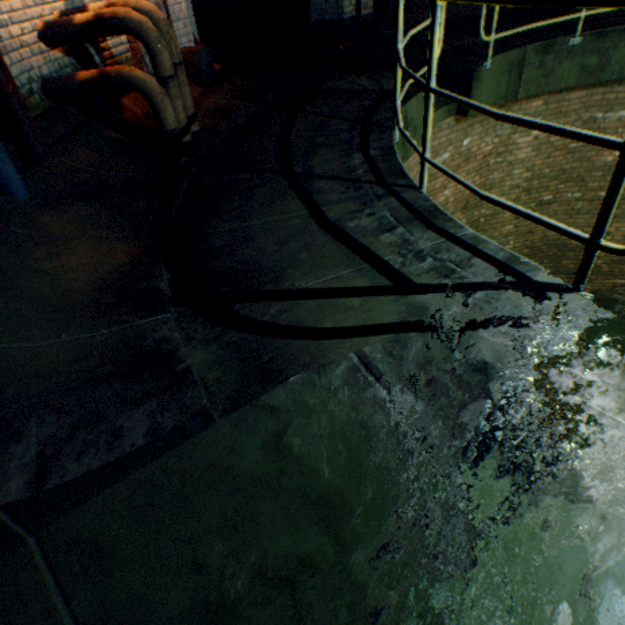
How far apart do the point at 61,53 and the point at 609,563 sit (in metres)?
5.99

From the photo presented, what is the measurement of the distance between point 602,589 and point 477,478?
0.51 meters

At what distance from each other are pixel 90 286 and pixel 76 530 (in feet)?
5.07

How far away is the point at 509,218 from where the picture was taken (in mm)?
8728

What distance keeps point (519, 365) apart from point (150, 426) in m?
1.70

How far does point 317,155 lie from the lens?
429cm

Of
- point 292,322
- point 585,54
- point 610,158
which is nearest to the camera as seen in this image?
point 292,322

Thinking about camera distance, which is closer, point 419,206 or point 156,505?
point 156,505

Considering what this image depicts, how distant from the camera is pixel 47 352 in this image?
2.11m

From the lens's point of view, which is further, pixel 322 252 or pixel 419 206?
pixel 419 206

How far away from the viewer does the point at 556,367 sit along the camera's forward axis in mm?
2163

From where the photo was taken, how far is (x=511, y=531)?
1.70m

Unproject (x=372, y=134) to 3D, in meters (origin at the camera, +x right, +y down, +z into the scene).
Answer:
(0.58, -1.81, 4.57)

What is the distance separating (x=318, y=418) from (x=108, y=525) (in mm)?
964

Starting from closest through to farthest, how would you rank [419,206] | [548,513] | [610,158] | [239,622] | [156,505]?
1. [239,622]
2. [156,505]
3. [548,513]
4. [419,206]
5. [610,158]

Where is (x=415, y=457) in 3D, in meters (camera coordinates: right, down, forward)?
(0.41, 0.60, 1.80)

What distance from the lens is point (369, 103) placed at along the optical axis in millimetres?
5422

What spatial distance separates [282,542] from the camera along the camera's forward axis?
5.09 feet

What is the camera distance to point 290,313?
96.8 inches

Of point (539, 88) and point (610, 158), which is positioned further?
point (610, 158)

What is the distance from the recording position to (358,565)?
5.24 ft

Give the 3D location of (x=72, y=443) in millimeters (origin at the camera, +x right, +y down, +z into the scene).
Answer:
(-997, 545, 1665)

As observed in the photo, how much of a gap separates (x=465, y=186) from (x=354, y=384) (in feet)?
5.30
